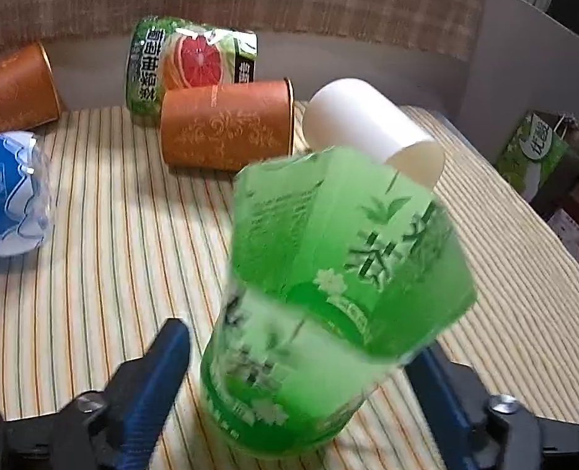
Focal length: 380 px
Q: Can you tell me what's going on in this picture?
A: A green, cup-like object is close to the camera, with dark gripper parts visible at the bottom edge. Behind it, several colourful cylindrical items lie or stand on a pale striped surface. A grey wall or panel runs along the back and right.
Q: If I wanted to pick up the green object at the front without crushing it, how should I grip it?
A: Gently
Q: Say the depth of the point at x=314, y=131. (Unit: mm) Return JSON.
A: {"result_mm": 281}
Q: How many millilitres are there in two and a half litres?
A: There are 2,500 millilitres in two and a half litres.
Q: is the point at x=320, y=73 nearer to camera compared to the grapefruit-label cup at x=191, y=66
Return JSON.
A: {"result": false}
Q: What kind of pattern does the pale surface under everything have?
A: Stripes
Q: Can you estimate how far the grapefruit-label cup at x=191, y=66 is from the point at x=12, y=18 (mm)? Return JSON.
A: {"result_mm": 169}
